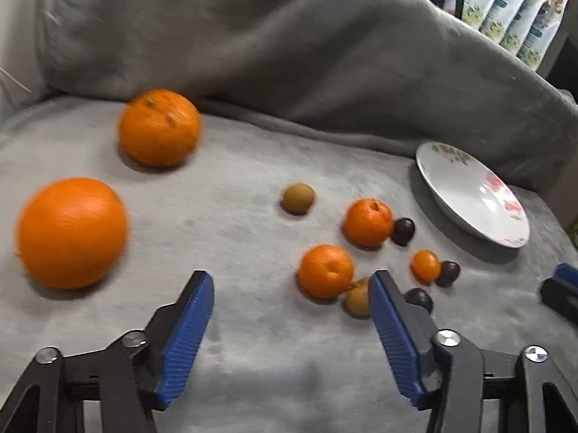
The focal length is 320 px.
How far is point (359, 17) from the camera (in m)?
0.280
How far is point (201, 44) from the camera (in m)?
0.276
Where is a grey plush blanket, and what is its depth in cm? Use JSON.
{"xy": [301, 36], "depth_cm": 28.2}
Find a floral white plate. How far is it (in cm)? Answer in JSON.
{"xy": [471, 194], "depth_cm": 37.5}
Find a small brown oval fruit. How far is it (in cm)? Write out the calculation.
Location: (298, 197)
Edge pixels: (282, 193), (313, 203)
Size in pixels = √((313 - 282)² + (203 - 193)²) = 33 px
Real size ≈ 2.6 cm
Depth = focal length · real size / size in pixels = 320 · 2.6 / 33 = 25.2 cm
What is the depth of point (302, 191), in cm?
25.8
